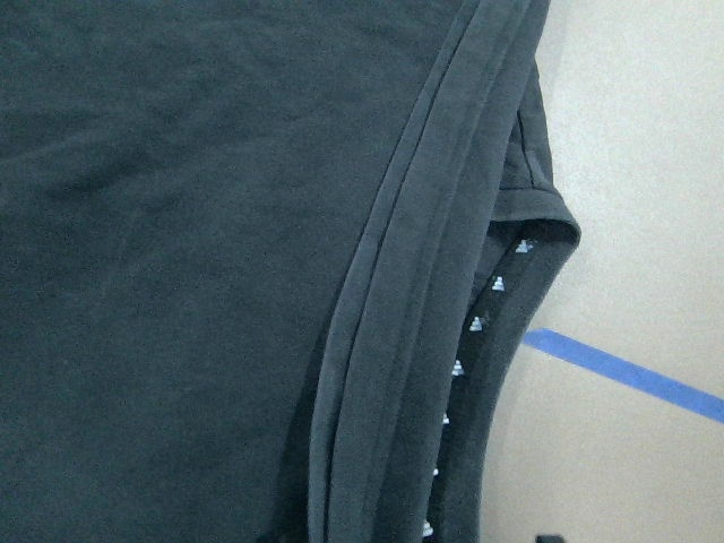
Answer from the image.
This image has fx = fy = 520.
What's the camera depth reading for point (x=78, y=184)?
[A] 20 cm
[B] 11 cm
[A] 20 cm
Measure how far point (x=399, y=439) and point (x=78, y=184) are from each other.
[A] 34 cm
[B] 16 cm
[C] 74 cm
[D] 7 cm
[B] 16 cm
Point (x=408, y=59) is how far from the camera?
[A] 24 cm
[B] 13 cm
[A] 24 cm
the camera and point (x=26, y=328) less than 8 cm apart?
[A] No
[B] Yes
[A] No
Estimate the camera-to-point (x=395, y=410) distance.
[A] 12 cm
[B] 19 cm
[B] 19 cm
